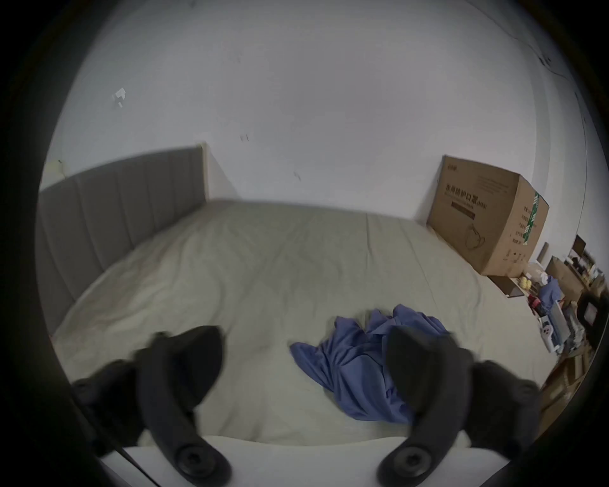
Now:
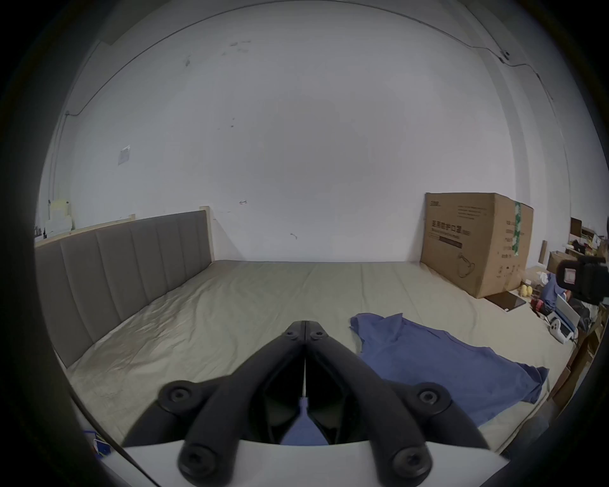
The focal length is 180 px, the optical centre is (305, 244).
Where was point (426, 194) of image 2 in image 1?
[445, 157]
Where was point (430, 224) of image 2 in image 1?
[444, 188]
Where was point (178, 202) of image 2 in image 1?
[172, 139]
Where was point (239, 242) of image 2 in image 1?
[236, 179]
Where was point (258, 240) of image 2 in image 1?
[258, 179]
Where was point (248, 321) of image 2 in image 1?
[239, 264]
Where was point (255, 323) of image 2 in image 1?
[247, 268]
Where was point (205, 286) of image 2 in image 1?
[195, 226]
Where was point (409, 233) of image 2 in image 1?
[421, 192]
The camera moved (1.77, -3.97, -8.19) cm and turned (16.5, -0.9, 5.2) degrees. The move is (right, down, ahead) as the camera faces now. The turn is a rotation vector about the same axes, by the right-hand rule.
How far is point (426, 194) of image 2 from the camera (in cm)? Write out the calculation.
Same point in image 1: (445, 157)
Lens distortion: too large to triangulate
Depth by eye ~ 104.9 cm
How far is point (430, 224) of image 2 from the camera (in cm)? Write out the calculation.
Same point in image 1: (444, 188)
Lens distortion: too large to triangulate
Depth by eye ~ 103.4 cm
